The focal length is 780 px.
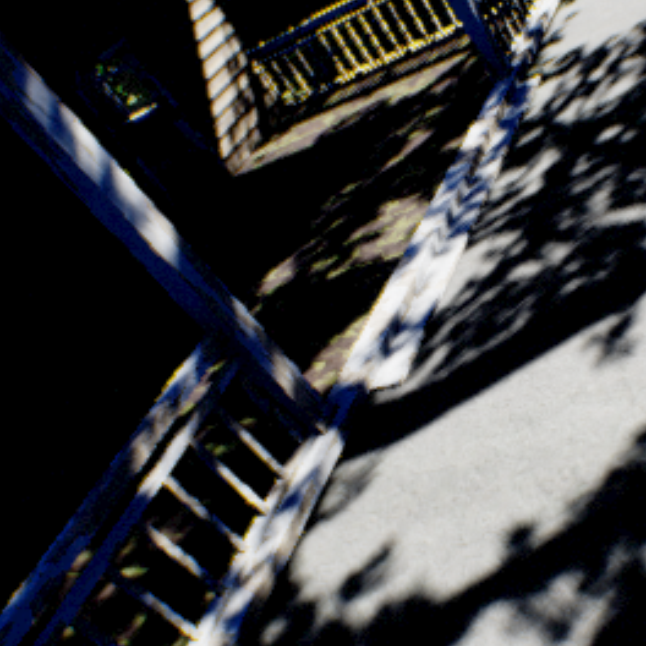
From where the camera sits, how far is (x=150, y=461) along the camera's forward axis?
21.8 feet

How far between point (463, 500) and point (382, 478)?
71 cm

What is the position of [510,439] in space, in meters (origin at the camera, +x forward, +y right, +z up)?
(4.38, 1.08, -0.67)

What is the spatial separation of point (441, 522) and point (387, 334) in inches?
71.7

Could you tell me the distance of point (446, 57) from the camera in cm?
1053

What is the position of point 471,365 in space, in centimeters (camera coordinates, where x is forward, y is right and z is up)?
(514, 100, -29)

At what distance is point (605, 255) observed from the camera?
5.11 meters

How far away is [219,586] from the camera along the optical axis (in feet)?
14.9

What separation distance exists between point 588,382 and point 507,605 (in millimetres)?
1388

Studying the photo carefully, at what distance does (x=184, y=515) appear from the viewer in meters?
5.72

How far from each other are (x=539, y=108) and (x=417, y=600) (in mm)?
5449

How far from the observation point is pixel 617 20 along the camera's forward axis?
8.24 meters

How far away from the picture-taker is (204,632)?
4.43 metres

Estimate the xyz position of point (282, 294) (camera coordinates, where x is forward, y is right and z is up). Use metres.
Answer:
(7.62, -0.32, 0.26)

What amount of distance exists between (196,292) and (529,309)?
84.5 inches

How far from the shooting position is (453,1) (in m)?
8.02

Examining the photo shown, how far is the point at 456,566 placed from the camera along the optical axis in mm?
3944

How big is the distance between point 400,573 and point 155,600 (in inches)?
48.6
